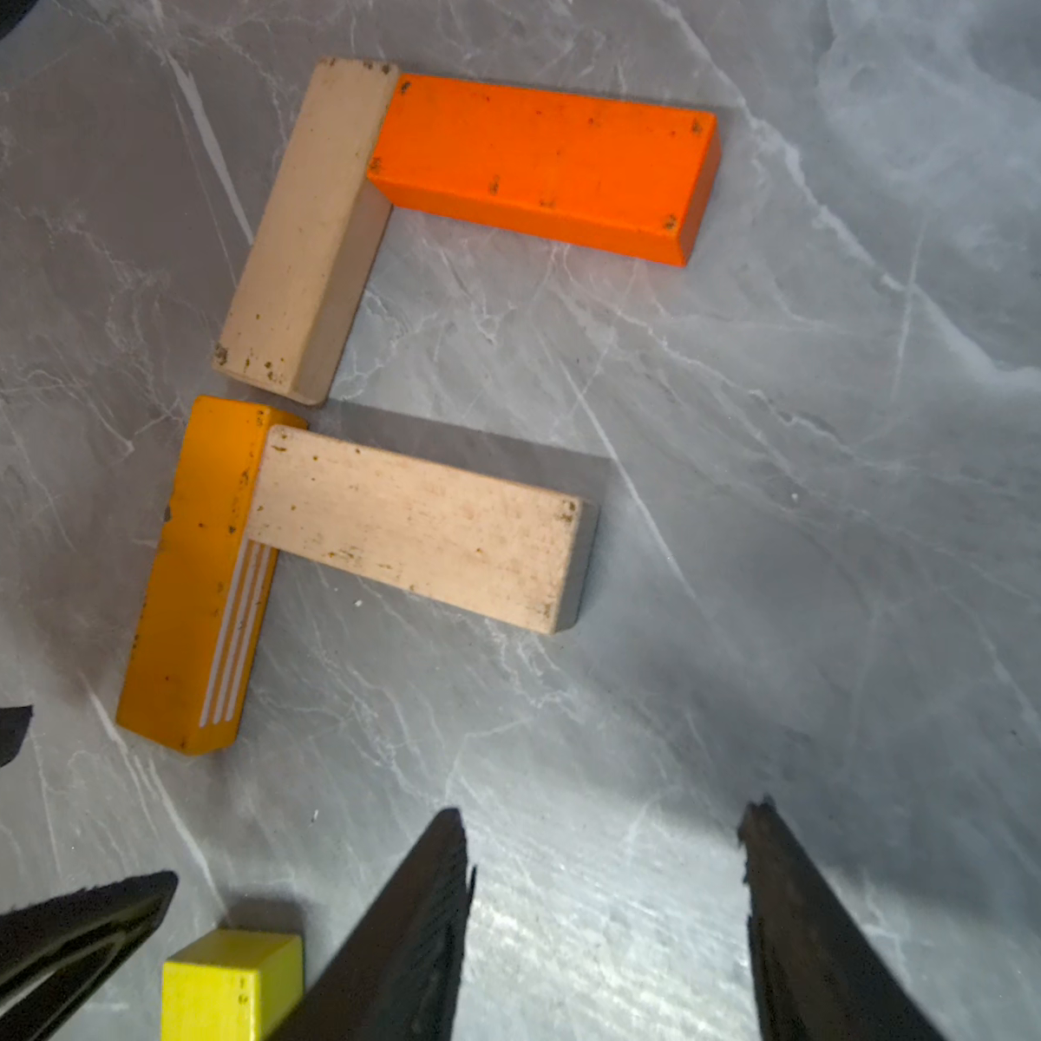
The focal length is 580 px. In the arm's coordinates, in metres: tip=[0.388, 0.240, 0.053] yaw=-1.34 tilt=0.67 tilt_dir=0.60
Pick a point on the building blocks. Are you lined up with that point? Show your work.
Building blocks: at (413, 528)
Going straight down, the gripper lands at: (657, 777)
Error right in the picture: about -0.056 m
Error up in the picture: about 0.052 m
Picture right, in the arm's axes = (cos(yaw), sin(yaw)) = (cos(-1.34), sin(-1.34)) = (0.229, -0.973)
Picture up, in the arm's axes = (-sin(yaw), cos(yaw)) = (0.973, 0.229)
Move = error right * picture right + error up * picture up = -0.056 * (0.229, -0.973) + 0.052 * (0.973, 0.229) = (0.038, 0.066) m
Goal = tip + move = (0.388, 0.240) + (0.038, 0.066) = (0.426, 0.306) m
Length of the move = sqrt(0.038^2 + 0.066^2) = 0.076 m
Lined up (within 0.02 m)? 0.076 >= 0.02, so no
